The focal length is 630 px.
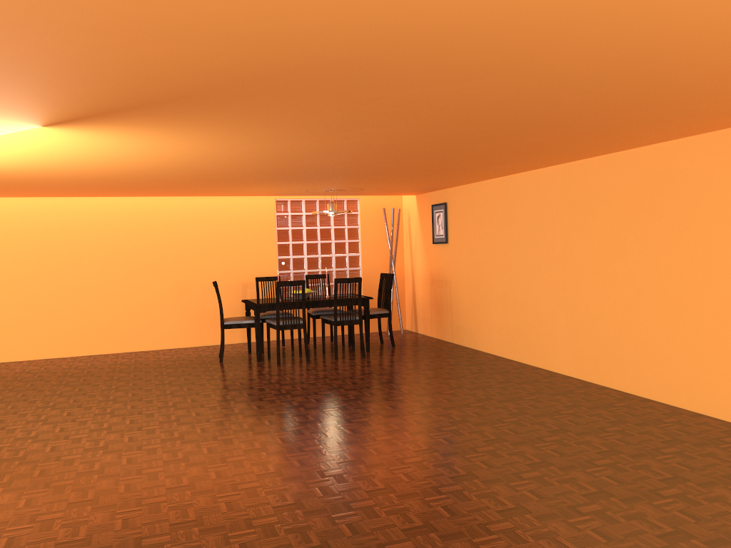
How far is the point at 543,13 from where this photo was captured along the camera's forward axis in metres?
1.71

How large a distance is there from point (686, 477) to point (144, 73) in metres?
2.84

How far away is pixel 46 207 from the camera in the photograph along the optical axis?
269 inches

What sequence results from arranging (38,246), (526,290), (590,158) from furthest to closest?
1. (38,246)
2. (526,290)
3. (590,158)

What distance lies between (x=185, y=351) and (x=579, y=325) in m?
4.27

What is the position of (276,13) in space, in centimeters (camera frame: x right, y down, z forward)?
(-23, -68, 165)

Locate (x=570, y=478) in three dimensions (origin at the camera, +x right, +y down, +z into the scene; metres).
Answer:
(0.95, 0.95, 2.93)

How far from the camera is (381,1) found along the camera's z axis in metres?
1.59

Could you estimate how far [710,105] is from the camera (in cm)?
298

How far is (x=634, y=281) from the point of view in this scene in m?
4.40

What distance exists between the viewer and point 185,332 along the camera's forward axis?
7350 mm

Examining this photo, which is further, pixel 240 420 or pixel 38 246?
pixel 38 246

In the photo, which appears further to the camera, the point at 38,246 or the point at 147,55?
the point at 38,246

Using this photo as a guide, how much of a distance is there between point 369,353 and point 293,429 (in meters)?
2.70

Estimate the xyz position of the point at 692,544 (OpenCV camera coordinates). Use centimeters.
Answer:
(117, 97, 227)

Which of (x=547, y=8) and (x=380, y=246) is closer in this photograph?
(x=547, y=8)

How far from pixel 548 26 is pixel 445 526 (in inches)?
72.1

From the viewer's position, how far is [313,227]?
308 inches

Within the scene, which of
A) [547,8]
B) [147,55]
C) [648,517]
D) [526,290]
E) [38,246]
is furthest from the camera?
[38,246]

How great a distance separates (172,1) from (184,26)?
17cm

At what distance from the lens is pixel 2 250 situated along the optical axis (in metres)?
6.70

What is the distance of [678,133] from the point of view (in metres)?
3.78

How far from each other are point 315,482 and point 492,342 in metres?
3.60
